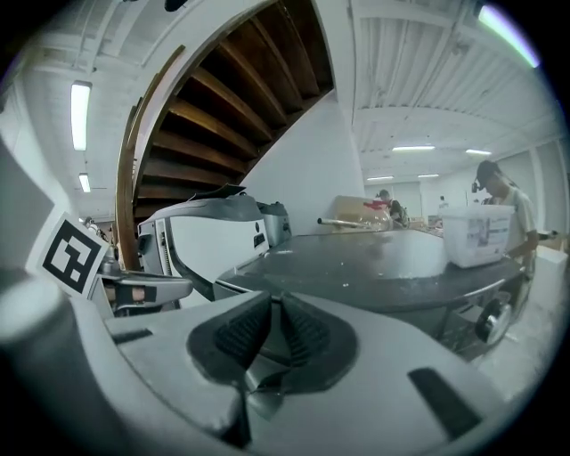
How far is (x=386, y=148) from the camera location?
2873 mm

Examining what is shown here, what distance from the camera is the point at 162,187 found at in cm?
108.9

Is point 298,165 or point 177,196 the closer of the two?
point 177,196

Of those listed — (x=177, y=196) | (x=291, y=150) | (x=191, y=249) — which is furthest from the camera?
(x=291, y=150)

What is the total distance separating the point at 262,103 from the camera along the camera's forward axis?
1.027m

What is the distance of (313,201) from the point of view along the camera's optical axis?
5.122 ft

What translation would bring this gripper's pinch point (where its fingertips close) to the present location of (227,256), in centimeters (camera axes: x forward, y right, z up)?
(36.6, -18.0, -5.4)

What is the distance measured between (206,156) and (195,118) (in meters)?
0.398

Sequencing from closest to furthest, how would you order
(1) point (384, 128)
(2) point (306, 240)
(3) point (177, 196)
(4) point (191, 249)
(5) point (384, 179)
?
(4) point (191, 249)
(2) point (306, 240)
(3) point (177, 196)
(1) point (384, 128)
(5) point (384, 179)

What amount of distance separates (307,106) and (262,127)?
2.229ft

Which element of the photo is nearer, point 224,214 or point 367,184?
point 224,214

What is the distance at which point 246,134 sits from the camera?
4.209ft

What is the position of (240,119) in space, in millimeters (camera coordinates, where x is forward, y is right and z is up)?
(1047, -354, 1024)

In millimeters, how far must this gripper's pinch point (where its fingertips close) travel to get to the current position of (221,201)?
482

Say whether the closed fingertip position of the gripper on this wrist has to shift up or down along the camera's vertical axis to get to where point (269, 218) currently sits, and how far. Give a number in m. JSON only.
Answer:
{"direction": "up", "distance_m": 0.131}

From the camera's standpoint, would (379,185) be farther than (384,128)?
Yes

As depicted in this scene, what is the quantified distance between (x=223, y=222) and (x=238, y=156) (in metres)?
1.376

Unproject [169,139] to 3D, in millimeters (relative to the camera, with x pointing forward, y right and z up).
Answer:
(775, -862, 704)

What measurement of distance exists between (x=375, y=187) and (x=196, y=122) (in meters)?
5.448

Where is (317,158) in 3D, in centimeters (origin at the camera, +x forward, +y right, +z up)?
(148.2, 47.0, 83.2)

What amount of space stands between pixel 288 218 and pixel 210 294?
3.496ft

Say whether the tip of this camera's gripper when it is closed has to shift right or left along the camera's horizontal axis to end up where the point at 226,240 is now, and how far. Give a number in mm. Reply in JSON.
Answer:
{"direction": "left", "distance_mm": 184}

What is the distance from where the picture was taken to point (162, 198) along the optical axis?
1117mm

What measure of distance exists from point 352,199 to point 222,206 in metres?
1.344

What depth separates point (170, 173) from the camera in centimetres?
99.7

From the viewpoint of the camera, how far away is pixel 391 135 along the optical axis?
88.76 inches

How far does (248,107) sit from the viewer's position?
1.018 m
